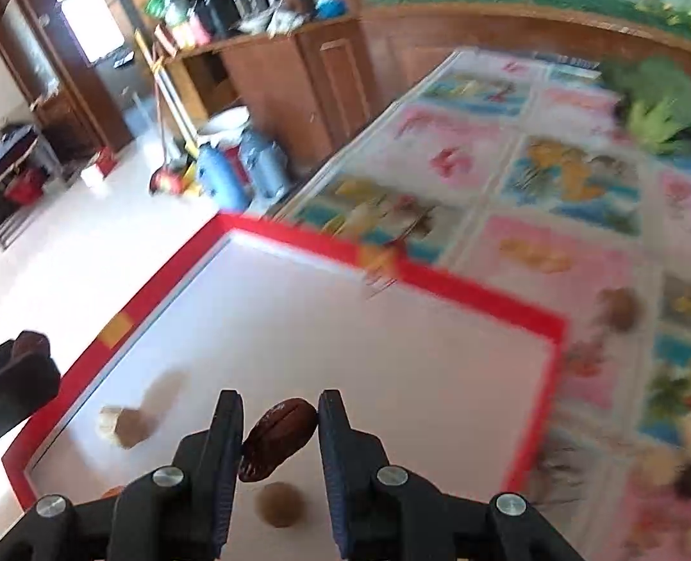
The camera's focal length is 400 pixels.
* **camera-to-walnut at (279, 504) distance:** 0.15 meters
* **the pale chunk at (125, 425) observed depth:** 0.19 meters
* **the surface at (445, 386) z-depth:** 0.20 meters
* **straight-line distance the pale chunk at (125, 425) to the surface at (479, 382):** 0.20 meters
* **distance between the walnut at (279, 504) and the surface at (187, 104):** 2.11 meters
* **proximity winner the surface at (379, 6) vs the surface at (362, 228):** The surface at (362, 228)
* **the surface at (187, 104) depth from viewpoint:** 1.82 meters
